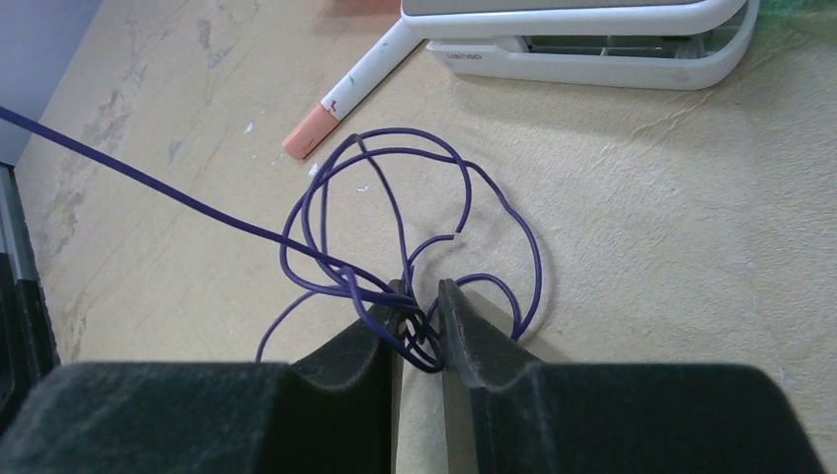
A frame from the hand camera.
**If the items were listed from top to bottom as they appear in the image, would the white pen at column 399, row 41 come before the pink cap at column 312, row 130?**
Yes

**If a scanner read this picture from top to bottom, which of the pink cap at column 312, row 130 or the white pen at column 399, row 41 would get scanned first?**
The white pen

